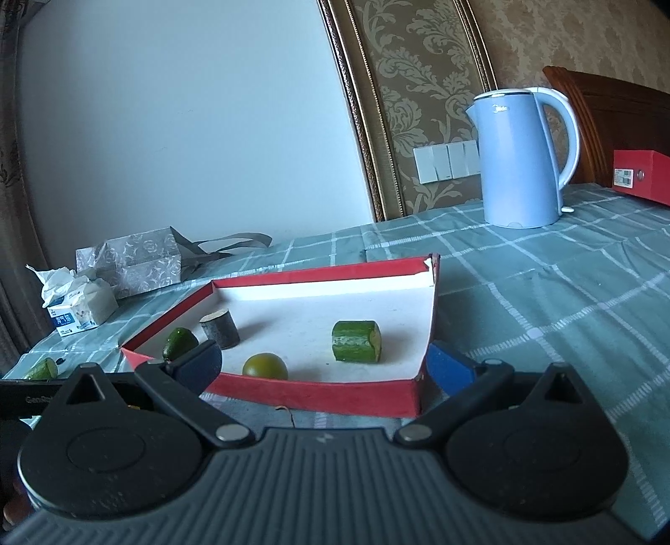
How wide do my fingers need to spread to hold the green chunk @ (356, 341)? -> It's about 3.8 centimetres across.
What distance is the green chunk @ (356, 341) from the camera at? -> The green chunk @ (356, 341) sits about 22.9 centimetres away.
